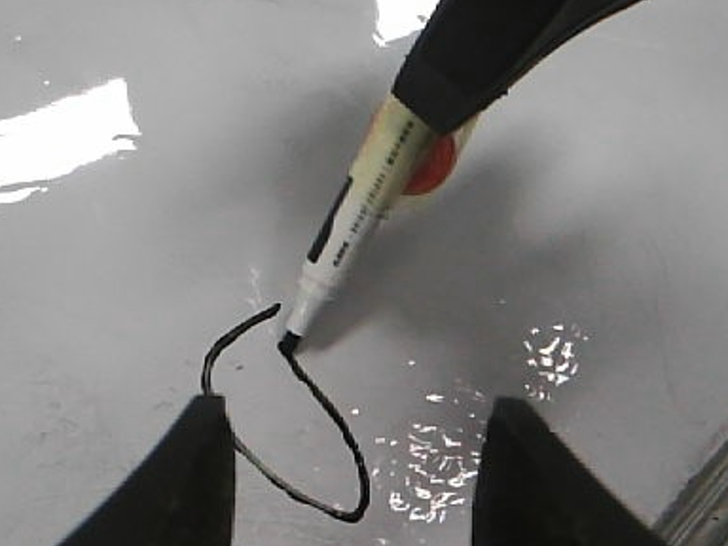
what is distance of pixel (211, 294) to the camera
It's roughly 285 mm from the lens.
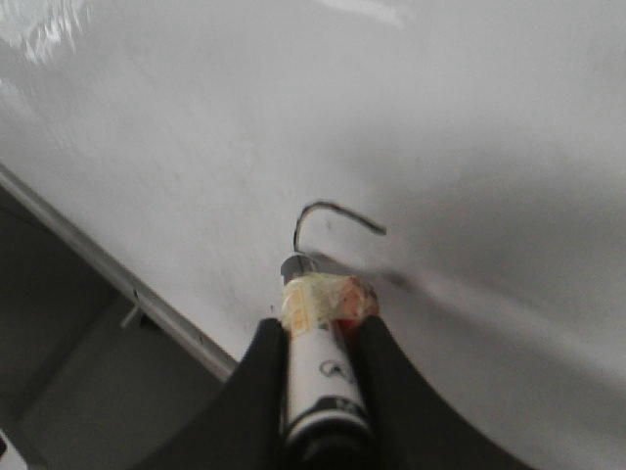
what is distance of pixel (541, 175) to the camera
It's roughly 141 mm from the lens.
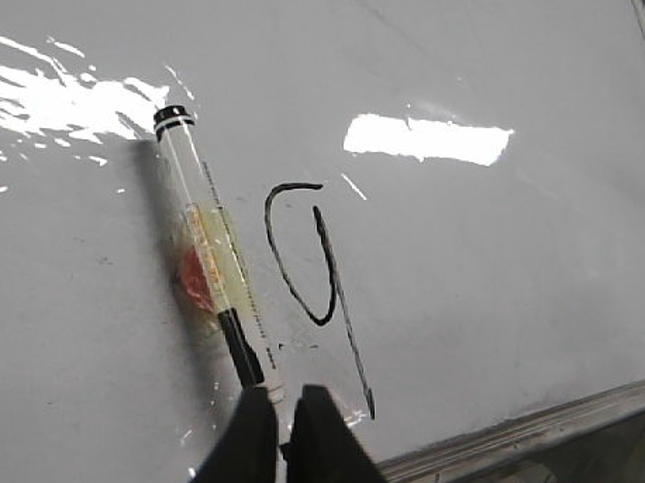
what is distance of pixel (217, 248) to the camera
It's roughly 251 mm from the lens.
